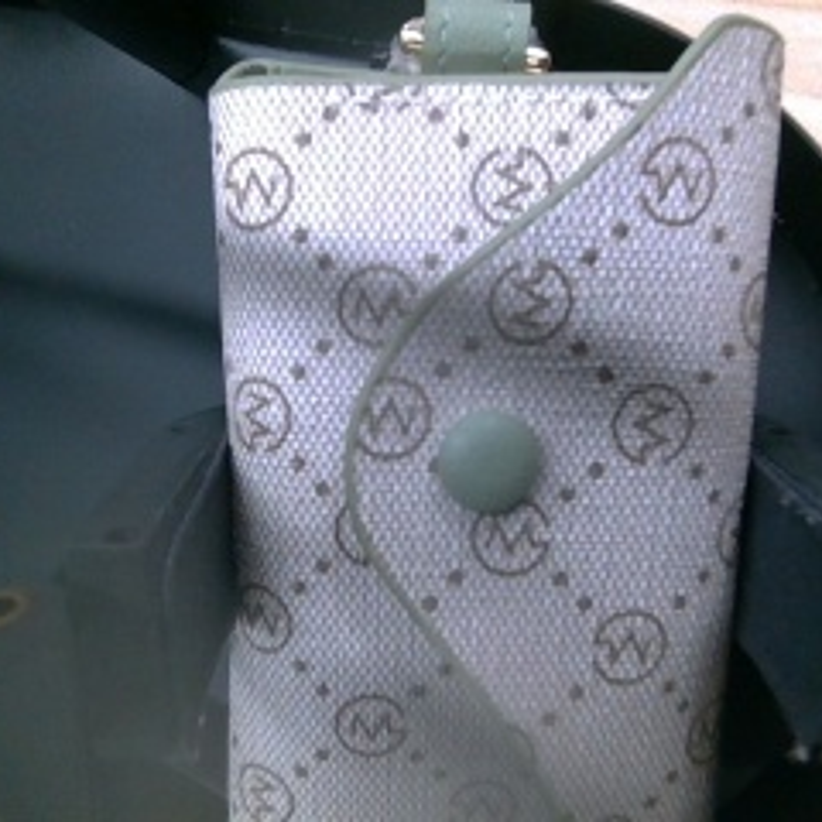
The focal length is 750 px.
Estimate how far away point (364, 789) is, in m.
0.083
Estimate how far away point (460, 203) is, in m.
0.072
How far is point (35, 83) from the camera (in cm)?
16.6
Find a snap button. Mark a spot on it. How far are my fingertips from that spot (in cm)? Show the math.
Where the fingertips would meet: pixel (461, 453), depth ~ 11.2 cm
Snap button: pixel (491, 464), depth ~ 7.5 cm
Forward = object depth - fingertip depth = 7.5 - 11.2 = -3.7 cm
Right of the fingertips ~ 0.0 cm
Down from the fingertips ~ -0.1 cm
Total distance = sqrt(forward**2 + right**2 + down**2) = sqrt((-3.7)**2 + 0.0**2 + (-0.1)**2) = 3.7 cm
